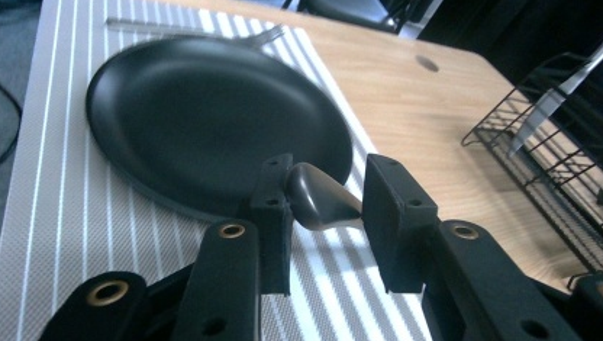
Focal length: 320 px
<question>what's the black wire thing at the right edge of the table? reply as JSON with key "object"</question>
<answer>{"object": "wire rack"}</answer>
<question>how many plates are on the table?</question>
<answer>one plate</answer>
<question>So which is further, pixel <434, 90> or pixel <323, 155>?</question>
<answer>pixel <434, 90></answer>
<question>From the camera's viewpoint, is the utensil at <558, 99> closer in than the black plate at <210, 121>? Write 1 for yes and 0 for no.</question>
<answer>0</answer>
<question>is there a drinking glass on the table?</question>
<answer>No, there's no drinking glass on the table.</answer>
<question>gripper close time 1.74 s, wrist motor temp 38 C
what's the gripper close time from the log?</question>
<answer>The gripper close time is 1.74 s.</answer>
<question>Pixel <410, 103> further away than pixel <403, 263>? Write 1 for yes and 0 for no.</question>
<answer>1</answer>
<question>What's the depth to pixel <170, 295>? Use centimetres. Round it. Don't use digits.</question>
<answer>six centimetres</answer>
